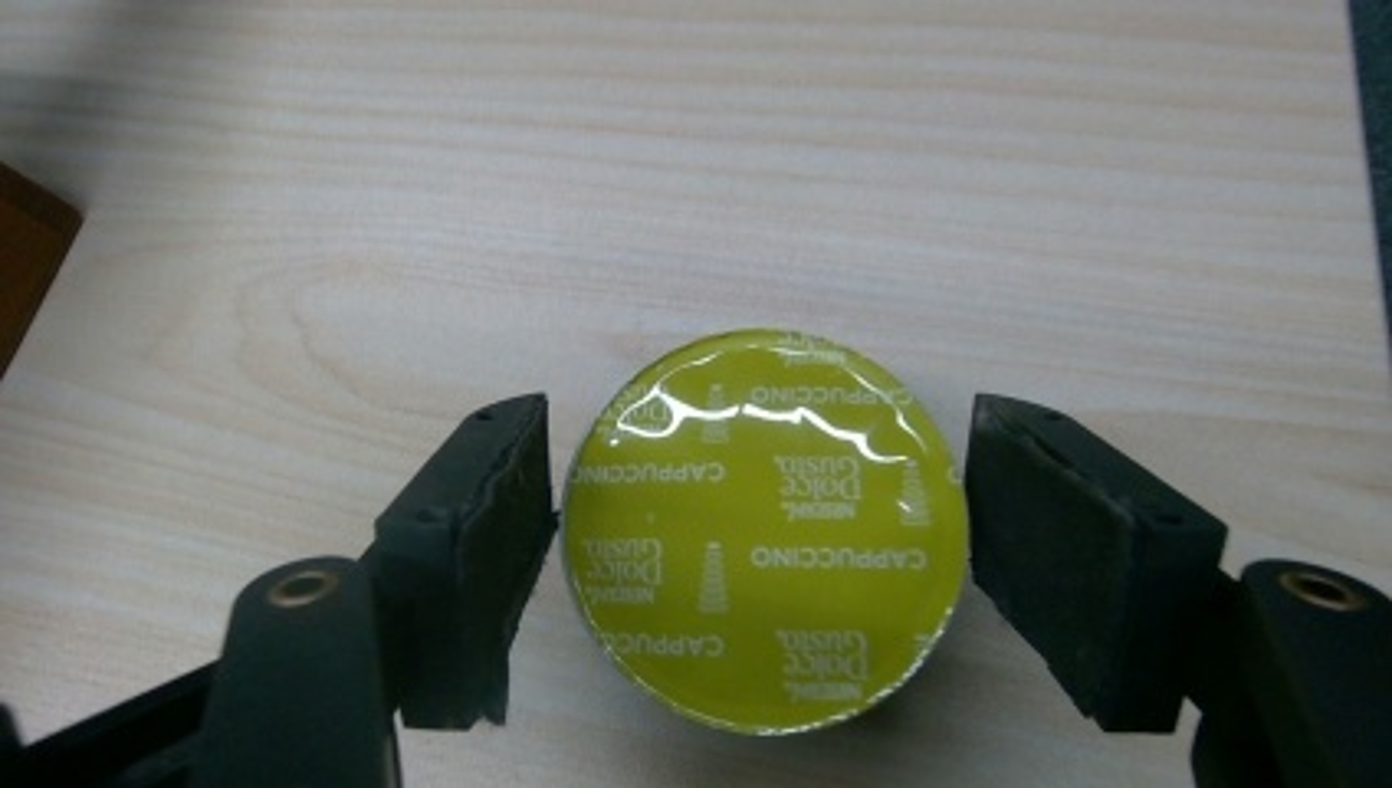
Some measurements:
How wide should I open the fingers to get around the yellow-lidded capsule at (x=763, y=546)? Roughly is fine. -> 4 cm.
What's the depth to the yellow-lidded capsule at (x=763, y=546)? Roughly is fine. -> 8 cm.
